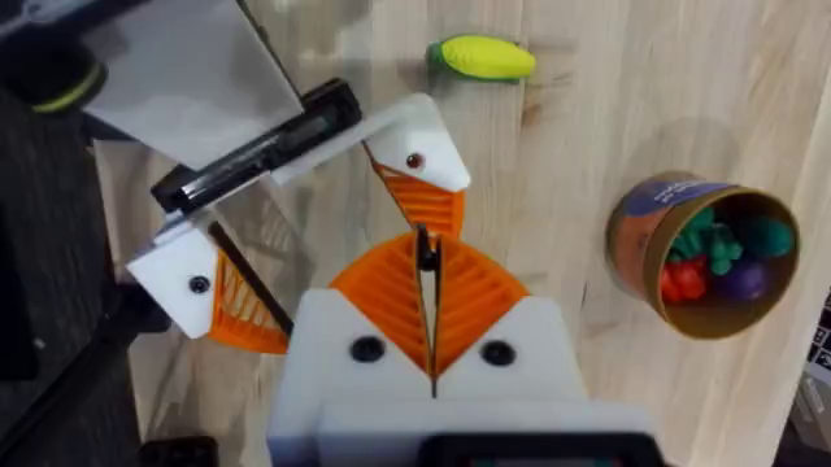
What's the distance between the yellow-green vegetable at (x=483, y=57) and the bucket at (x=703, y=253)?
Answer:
approx. 26.5 cm
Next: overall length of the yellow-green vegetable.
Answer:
approx. 9.2 cm
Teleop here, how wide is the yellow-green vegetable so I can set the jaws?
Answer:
approx. 3.7 cm
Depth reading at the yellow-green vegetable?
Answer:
approx. 38.7 cm
